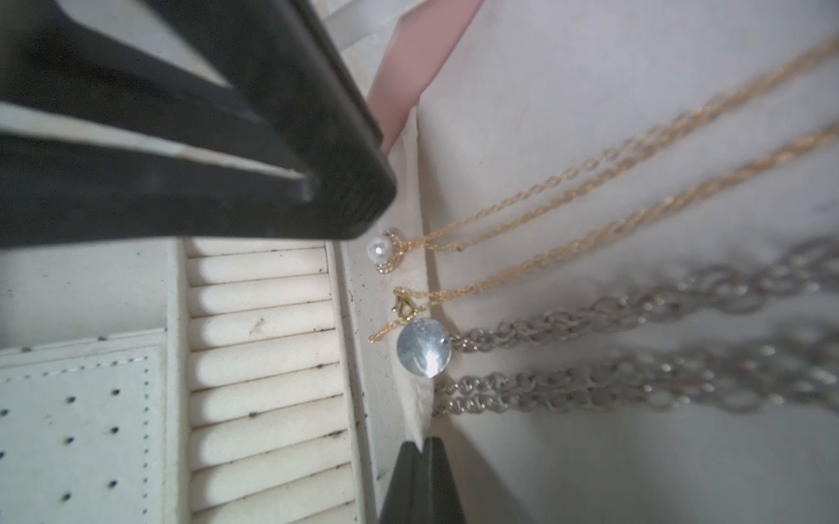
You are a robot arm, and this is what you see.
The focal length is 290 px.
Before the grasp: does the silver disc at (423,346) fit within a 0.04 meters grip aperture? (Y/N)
Y

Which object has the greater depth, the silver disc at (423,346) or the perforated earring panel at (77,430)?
The perforated earring panel

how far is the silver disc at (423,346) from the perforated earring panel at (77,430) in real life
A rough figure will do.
20 centimeters

